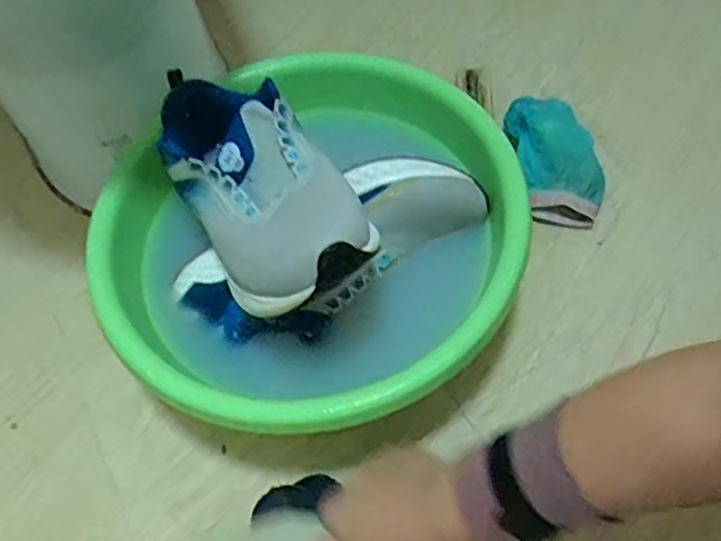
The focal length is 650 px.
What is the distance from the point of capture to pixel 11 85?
64.9 cm

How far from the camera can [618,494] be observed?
0.362 metres

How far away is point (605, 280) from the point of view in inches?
24.79

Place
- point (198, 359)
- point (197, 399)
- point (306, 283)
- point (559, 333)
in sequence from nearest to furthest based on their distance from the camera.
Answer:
point (306, 283)
point (197, 399)
point (198, 359)
point (559, 333)

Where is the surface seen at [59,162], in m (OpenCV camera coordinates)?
(-0.320, -0.115, 0.698)

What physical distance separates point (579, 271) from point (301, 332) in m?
0.284

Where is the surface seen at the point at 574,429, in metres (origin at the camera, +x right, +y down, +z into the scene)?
(0.128, 0.095, 0.380)

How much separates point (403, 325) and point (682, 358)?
275 mm

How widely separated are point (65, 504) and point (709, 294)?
0.626m

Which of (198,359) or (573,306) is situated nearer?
(198,359)

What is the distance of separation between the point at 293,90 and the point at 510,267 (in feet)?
1.012

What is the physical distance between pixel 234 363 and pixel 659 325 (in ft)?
1.308

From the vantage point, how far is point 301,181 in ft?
1.557

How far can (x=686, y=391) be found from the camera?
326 millimetres

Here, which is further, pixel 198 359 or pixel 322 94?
pixel 322 94

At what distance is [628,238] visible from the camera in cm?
64.1

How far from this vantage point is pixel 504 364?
23.46 inches

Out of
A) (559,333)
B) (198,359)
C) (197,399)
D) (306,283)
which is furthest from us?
(559,333)

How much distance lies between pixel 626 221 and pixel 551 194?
0.079 meters

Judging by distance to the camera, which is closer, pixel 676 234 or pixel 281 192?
pixel 281 192

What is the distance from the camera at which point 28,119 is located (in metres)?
0.670

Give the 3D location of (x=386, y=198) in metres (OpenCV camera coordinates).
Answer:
(0.022, -0.061, 0.550)

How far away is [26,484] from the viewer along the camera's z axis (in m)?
0.587
